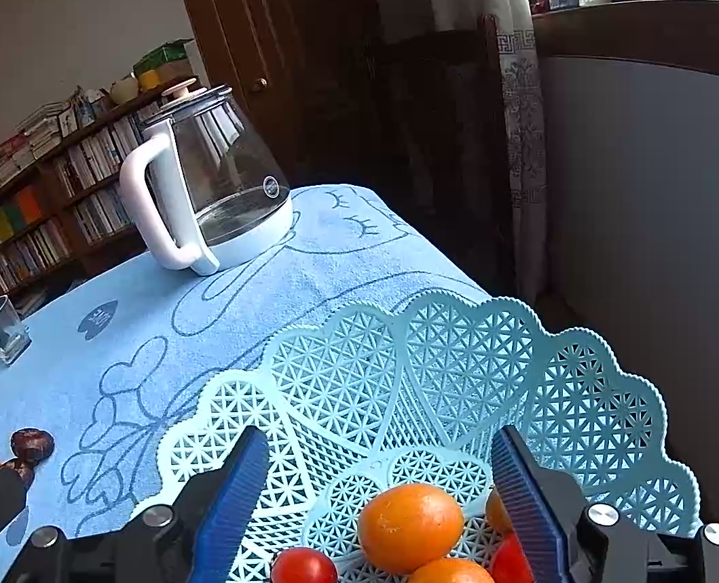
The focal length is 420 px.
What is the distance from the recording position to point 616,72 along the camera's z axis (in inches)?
23.08

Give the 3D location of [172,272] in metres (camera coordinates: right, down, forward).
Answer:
(-0.230, -0.027, 0.477)

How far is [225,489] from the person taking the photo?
83 mm

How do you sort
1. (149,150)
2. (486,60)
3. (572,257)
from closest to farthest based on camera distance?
(149,150)
(486,60)
(572,257)

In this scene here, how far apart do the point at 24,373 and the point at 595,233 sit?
3.559ft

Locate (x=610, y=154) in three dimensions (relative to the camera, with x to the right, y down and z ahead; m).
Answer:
(0.500, -0.289, 0.699)

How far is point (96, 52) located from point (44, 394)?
185.6 cm

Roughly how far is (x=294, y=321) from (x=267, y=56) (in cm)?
169.7

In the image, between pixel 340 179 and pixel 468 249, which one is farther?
pixel 340 179

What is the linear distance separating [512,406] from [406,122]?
1305mm

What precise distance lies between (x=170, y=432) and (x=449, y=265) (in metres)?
0.256

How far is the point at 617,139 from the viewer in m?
0.663

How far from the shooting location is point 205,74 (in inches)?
62.93

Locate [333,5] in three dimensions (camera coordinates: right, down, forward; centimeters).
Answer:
(-12.6, -124.3, 148.9)

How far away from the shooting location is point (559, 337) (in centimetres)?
17.0

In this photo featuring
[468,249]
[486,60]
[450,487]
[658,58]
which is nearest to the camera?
[450,487]

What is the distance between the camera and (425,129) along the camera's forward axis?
1.198 metres

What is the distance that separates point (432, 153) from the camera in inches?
47.28

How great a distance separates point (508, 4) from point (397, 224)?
737 millimetres

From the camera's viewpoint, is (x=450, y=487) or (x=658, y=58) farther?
(x=658, y=58)

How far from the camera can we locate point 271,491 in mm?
185

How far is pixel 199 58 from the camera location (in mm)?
1561

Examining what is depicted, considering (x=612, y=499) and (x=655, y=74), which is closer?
(x=612, y=499)
